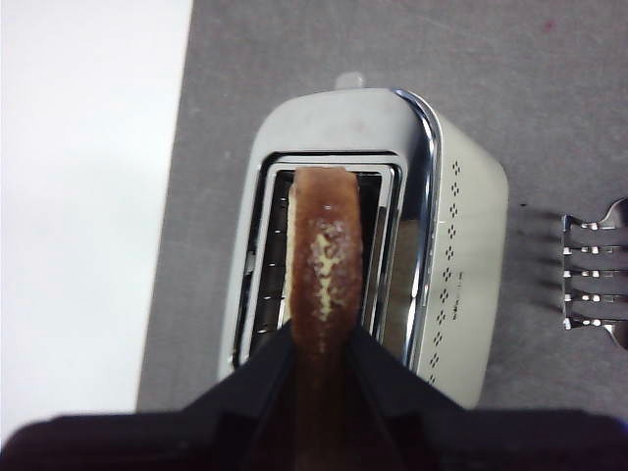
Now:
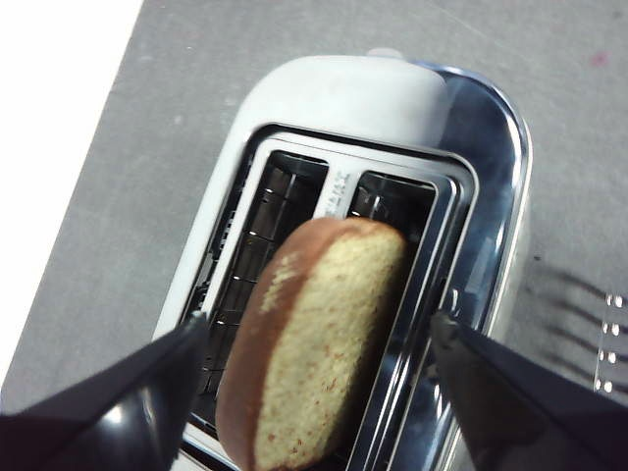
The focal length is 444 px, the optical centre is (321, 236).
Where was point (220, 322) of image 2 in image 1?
[267, 297]
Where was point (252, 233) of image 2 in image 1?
[277, 231]
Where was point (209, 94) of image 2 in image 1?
[246, 129]
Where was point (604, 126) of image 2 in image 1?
[561, 82]
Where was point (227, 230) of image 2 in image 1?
[258, 232]
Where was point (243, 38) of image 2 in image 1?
[263, 77]
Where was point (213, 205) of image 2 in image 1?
[247, 217]
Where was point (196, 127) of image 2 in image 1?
[241, 157]
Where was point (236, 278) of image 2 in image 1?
[273, 265]
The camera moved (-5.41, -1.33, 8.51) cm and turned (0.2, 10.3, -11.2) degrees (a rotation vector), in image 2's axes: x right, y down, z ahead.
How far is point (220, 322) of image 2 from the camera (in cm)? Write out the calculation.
In image 1: (267, 297)
Lens distortion: small
Corrected for the turn = (267, 297) rotated by (-0.2, -10.3, 11.2) degrees = (172, 281)
Parallax in x = 172 − 220 = -48 px
Pixels from centre = 172 − 321 = -149 px
Depth = (focal length × move right − pixels from centre × move ahead) ÷ parallax = (444 × (-5.41) − (-149) × 8.51) ÷ (-48) = (-2402.04 − (-1267.99)) ÷ (-48) = -1134.05 ÷ (-48) = 23.6 cm
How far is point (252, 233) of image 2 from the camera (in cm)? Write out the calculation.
In image 1: (277, 231)
Lens distortion: small
Corrected for the turn = (277, 231) rotated by (-0.2, -10.3, 11.2) degrees = (196, 216)
Parallax in x = 196 − 252 = -56 px
Pixels from centre = 196 − 321 = -125 px
Depth = (focal length × move right − pixels from centre × move ahead) ÷ parallax = (444 × (-5.41) − (-125) × 8.51) ÷ (-56) = (-2402.04 − (-1063.75)) ÷ (-56) = -1338.29 ÷ (-56) = 23.9 cm
